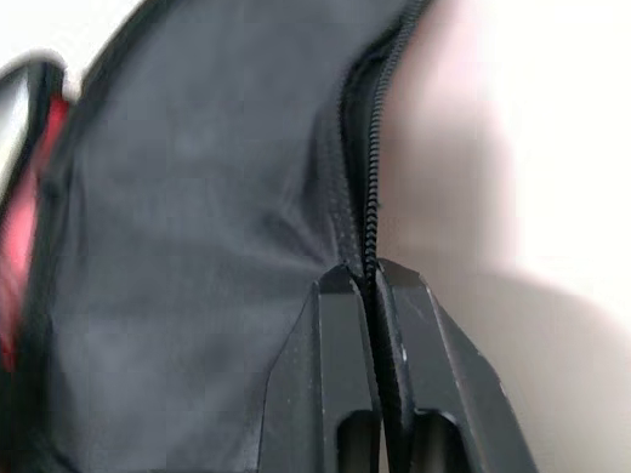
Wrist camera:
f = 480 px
What is the direct line distance between pixel (32,370) and pixel (346,341) (inches)? 4.9
Range to pixel (239,69) (inches)? 6.3
If I'm looking through this camera, how far away is pixel (271,288) (inches)? 4.5
How far does the camera sit from pixel (460,267) (inches)? 4.3
Range to pixel (346,341) (inches)? 2.7
What's the distance from my viewpoint to pixel (32,370) (inches)? 5.8
